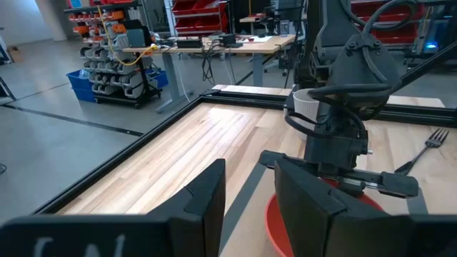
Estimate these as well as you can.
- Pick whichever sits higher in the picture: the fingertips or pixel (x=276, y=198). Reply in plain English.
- In the picture, the fingertips appear higher than pixel (x=276, y=198).
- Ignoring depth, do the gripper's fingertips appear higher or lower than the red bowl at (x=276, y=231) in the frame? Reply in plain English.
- In the frame, the gripper's fingertips appear higher than the red bowl at (x=276, y=231).
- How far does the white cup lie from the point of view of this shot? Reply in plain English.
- Looks like 51.1 cm.
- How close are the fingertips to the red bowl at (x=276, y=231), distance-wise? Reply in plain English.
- It measures 22.3 cm.
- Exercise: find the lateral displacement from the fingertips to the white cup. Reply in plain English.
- Looks like 15.4 cm right.
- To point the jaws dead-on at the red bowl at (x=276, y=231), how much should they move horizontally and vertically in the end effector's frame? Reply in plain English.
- Shift 4.9 cm right and 16.8 cm down.
